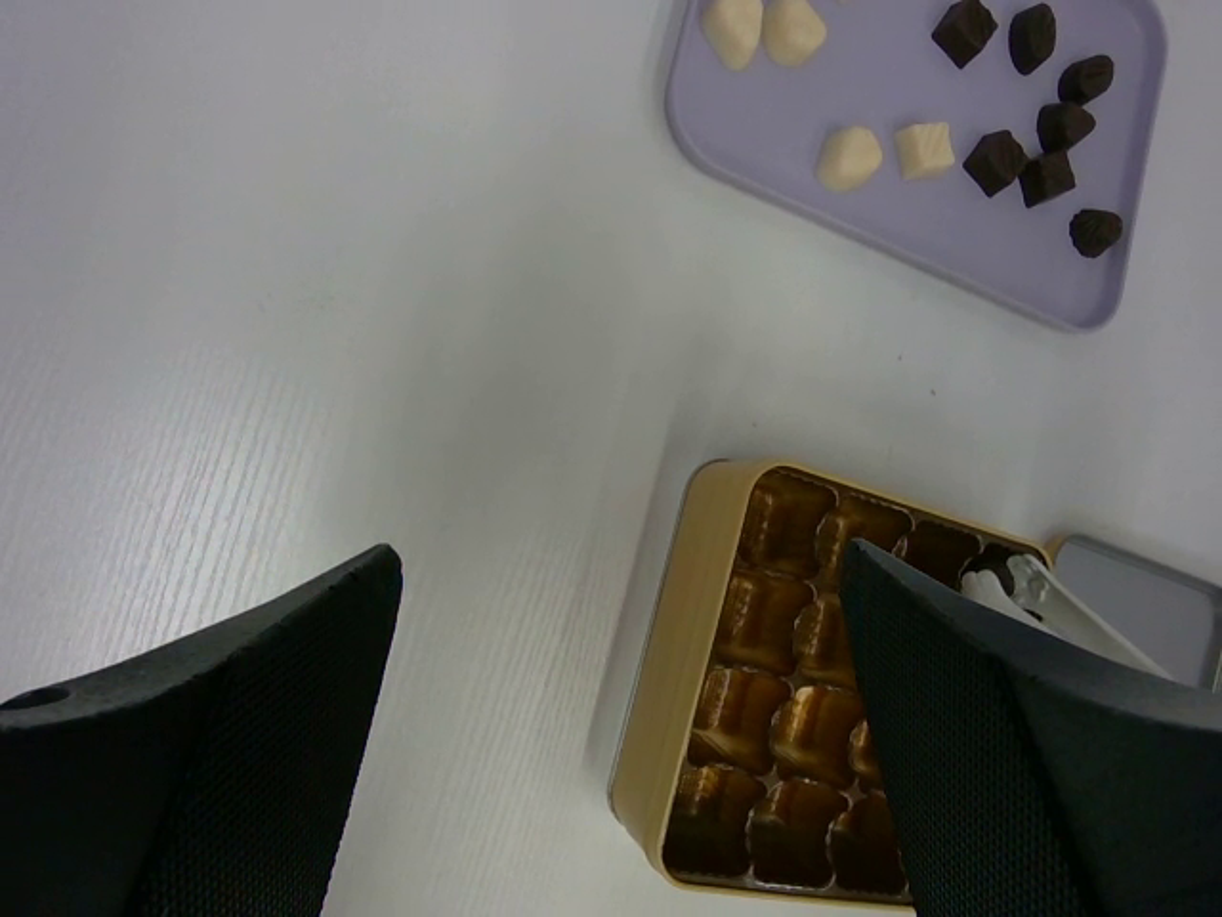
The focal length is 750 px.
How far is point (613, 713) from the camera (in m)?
0.350
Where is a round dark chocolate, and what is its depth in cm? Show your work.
Location: (1096, 230)
Endpoints: (1072, 233), (1121, 233)
Size in pixels = 1121 - 1072 = 49 px
Physical size ≈ 2.8 cm
Distance from the camera = focal length · physical size / size in pixels = 750 · 2.8 / 49 = 42.9 cm
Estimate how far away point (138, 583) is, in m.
0.283
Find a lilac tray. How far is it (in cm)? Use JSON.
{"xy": [753, 125], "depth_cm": 37.1}
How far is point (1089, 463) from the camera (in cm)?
45.7
